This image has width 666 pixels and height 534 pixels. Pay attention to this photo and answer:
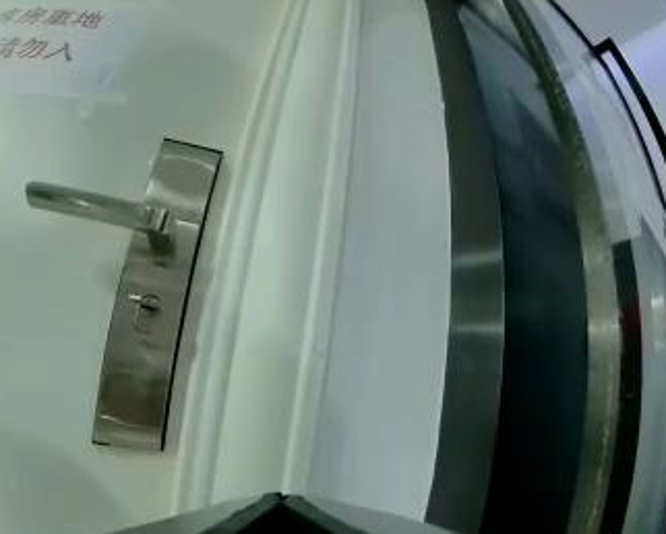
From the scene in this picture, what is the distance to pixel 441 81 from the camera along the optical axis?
22.57 inches

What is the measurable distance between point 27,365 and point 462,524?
1.619ft

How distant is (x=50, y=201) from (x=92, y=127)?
154 mm

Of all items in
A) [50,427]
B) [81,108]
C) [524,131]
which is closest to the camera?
[50,427]

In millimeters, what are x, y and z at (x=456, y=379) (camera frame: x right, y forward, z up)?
(155, 362, -132)

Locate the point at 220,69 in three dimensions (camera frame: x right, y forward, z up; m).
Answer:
(-0.142, 0.400, 0.279)

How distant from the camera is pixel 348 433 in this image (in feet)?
0.965

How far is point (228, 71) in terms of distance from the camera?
0.405 metres

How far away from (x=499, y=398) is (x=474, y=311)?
0.109 metres

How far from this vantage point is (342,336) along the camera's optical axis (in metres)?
0.323

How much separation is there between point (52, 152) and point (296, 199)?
0.280m

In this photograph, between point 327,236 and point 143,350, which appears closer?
point 143,350

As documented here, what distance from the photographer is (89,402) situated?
0.217m

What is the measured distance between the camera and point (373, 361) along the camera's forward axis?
13.14 inches

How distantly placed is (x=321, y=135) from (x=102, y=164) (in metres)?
0.245

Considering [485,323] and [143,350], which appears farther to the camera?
[485,323]

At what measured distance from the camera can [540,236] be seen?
1.258 feet

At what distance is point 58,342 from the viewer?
222 millimetres

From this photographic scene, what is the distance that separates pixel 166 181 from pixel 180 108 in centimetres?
11.2

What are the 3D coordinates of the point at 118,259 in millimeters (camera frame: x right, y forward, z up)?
(-211, 274, 17)

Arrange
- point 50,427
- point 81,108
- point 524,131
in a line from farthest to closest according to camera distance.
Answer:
point 524,131 > point 81,108 > point 50,427

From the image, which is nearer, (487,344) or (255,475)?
(255,475)

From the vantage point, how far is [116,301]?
0.840 ft
